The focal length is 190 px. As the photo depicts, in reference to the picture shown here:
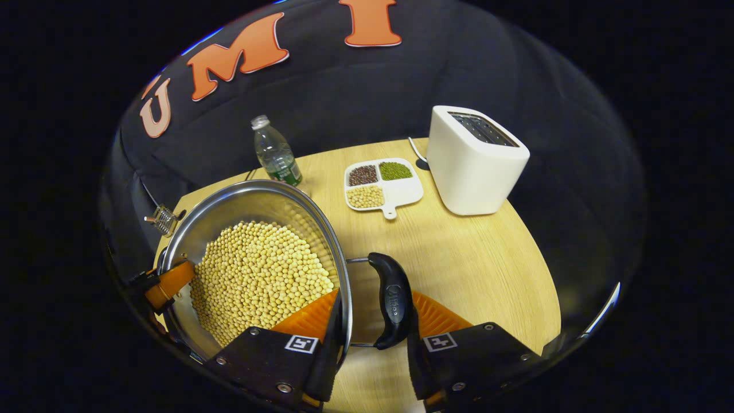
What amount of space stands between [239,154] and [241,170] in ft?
0.250

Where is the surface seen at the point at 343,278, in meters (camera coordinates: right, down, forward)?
(-0.012, 0.038, 0.114)

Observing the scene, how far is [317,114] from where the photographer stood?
48.3 cm

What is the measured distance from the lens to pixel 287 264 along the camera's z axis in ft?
0.616

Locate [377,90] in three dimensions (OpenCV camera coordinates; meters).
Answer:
(0.043, -0.465, 0.445)

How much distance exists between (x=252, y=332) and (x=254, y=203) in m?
0.176

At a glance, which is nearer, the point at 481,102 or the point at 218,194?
the point at 218,194

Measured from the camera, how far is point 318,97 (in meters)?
0.435

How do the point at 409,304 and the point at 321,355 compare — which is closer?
the point at 321,355

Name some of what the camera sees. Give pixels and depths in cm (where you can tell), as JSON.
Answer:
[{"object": "white toaster", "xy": [476, 160]}, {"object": "water bottle", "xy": [276, 152]}, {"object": "pot", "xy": [252, 201], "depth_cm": 19.4}]

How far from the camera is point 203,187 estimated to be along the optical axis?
0.568 meters

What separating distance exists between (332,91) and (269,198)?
48.2cm

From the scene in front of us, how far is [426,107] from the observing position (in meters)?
0.500

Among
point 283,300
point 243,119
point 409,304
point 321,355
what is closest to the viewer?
point 321,355

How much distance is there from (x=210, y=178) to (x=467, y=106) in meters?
1.032

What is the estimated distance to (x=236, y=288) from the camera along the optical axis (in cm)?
16.6

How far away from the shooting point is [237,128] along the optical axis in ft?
1.462

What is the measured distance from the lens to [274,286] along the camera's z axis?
0.560 ft
